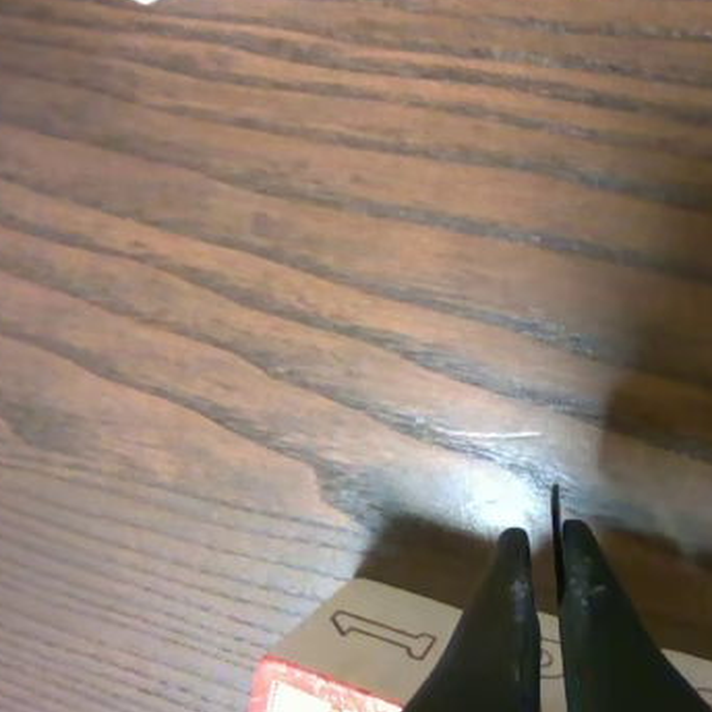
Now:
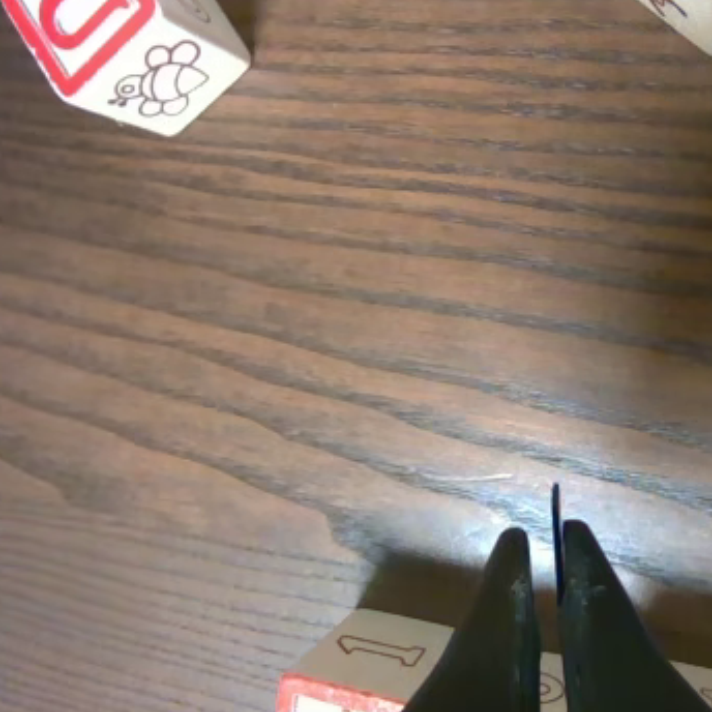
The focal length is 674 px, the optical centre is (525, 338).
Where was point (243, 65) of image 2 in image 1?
out of view
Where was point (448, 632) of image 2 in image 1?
[455, 619]
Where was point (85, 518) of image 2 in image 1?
[38, 458]
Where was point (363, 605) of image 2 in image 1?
[362, 576]
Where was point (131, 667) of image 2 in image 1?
[86, 630]
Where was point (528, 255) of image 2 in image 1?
[577, 165]
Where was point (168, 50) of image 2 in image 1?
out of view
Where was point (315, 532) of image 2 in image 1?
[301, 489]
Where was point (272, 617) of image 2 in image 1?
[248, 584]
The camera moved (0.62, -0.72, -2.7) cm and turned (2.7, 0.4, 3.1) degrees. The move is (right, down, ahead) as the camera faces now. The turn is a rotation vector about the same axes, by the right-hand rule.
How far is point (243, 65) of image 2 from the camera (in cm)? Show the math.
Match in image 1: out of view, so can't triangulate
Depth ~ 15.7 cm
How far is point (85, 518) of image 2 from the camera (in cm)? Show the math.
Match in image 1: (38, 458)
Lens distortion: small
Corrected for the turn = (38, 458) rotated by (-2.7, -0.4, -3.1) degrees = (34, 519)
Shift in x = 34 - 85 = -51 px
Pixels from centre = 34 - 525 = -491 px
Depth = (focal length * move right - pixels from centre * move ahead) / shift = (674 * 0.62 - (-491) * (-2.7)) / (-51) = (417.88 - 1325.7) / (-51) = -907.82 / (-51) = 17.8 cm
